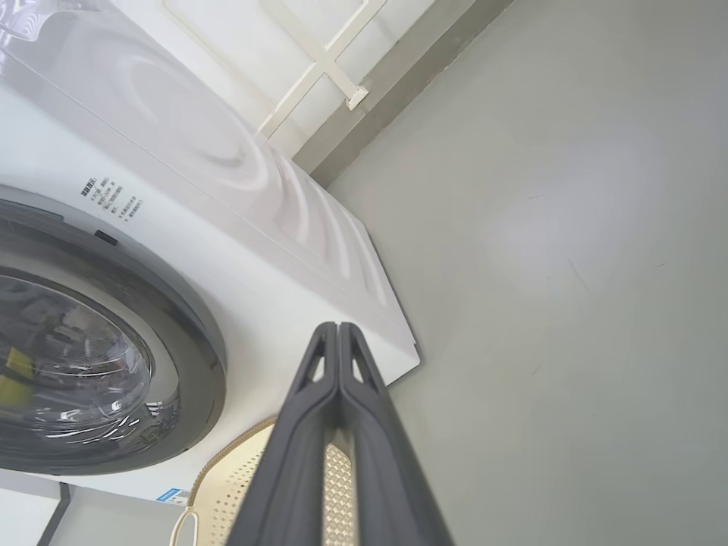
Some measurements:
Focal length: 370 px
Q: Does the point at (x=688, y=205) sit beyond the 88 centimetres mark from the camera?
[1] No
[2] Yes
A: 1
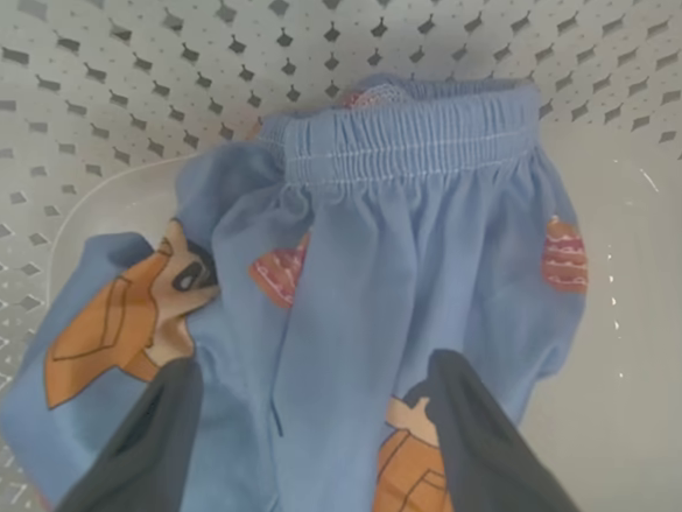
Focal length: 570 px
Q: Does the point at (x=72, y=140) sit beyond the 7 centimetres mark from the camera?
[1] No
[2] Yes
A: 2
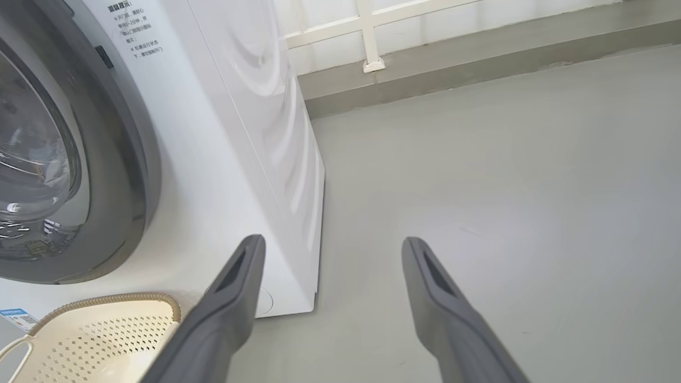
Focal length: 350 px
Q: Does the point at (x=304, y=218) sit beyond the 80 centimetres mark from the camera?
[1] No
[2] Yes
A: 1
